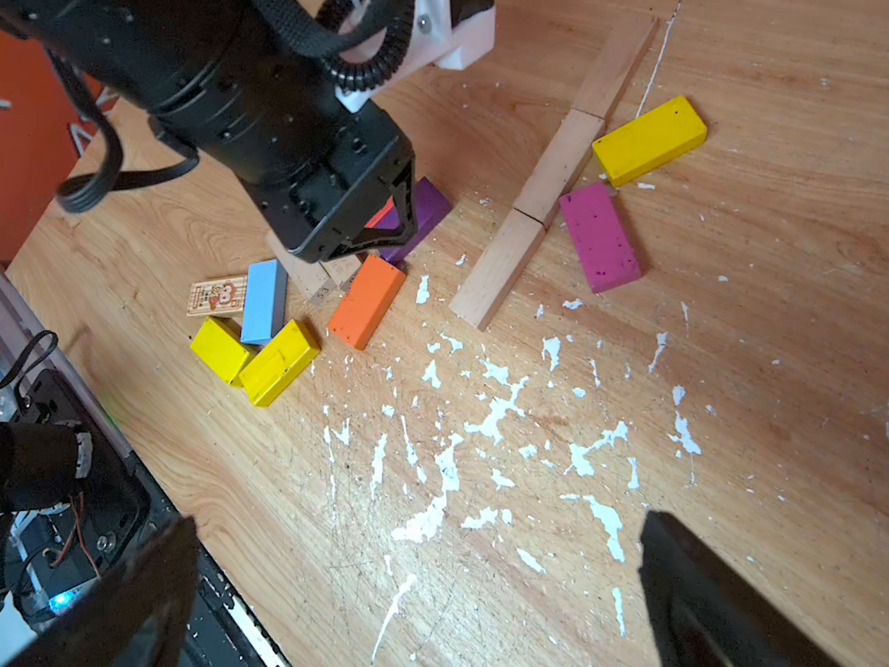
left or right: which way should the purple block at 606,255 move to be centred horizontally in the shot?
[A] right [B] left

[B]

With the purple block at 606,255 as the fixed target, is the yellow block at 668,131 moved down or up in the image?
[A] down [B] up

[A]

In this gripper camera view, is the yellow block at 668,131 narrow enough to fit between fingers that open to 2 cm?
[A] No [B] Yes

[A]

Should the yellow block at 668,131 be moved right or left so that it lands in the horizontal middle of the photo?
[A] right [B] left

[B]

